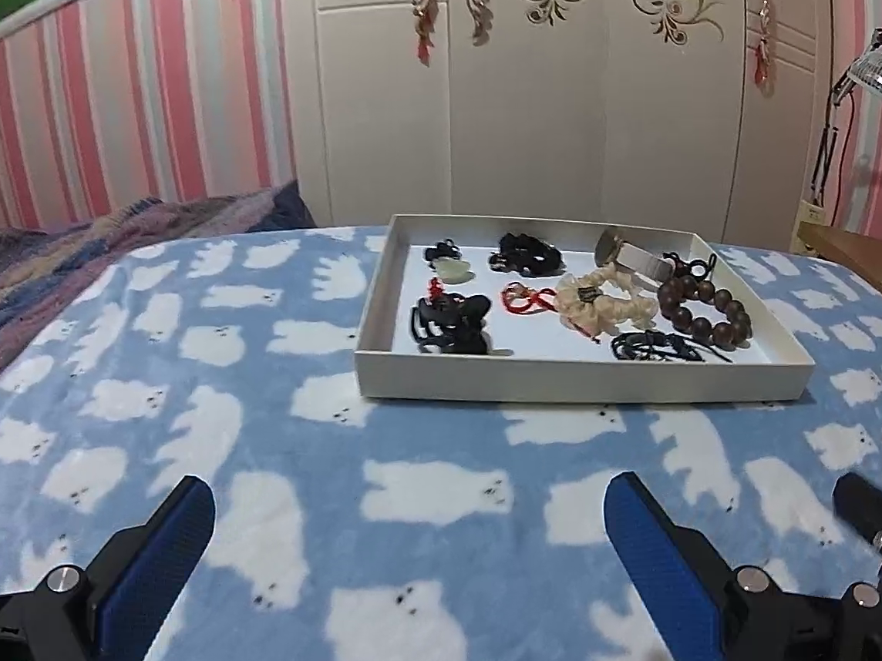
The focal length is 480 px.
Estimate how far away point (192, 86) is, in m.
1.519
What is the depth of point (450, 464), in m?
0.248
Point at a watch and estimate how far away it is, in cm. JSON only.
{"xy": [634, 253], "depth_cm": 39.0}
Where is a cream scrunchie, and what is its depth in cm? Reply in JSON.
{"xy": [600, 301], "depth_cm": 33.5}
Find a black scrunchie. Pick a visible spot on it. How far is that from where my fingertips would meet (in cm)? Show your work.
Where the fingertips would meet: at (404, 471), depth ~ 13.1 cm
Black scrunchie: at (525, 253), depth ~ 41.7 cm
Forward = object depth - fingertip depth = 41.7 - 13.1 = 28.6 cm
Right of the fingertips ~ 10.9 cm
Down from the fingertips ~ -12.0 cm
Total distance = sqrt(forward**2 + right**2 + down**2) = sqrt(28.6**2 + 10.9**2 + (-12.0)**2) = 32.9 cm
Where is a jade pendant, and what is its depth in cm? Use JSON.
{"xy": [457, 270], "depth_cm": 41.2}
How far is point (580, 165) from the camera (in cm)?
108.9
